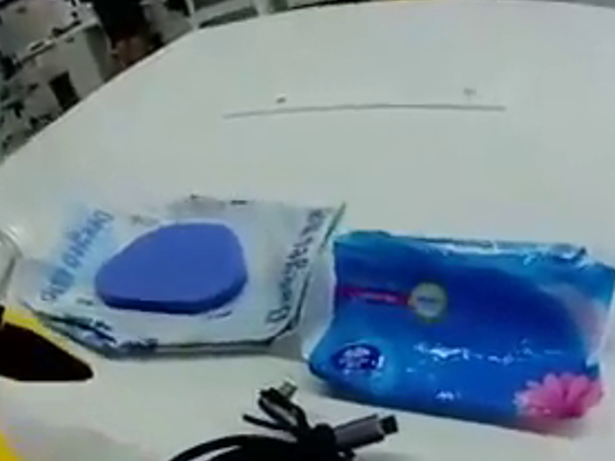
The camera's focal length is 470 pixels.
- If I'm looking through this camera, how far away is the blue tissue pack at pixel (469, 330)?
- 7.8 inches
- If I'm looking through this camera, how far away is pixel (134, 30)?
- 126.7 inches
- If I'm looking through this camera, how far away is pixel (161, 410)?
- 8.4 inches
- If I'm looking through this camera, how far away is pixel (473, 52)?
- 21.5 inches
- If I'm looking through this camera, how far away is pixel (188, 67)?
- 30.8 inches
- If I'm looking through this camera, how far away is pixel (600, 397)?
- 6.0 inches
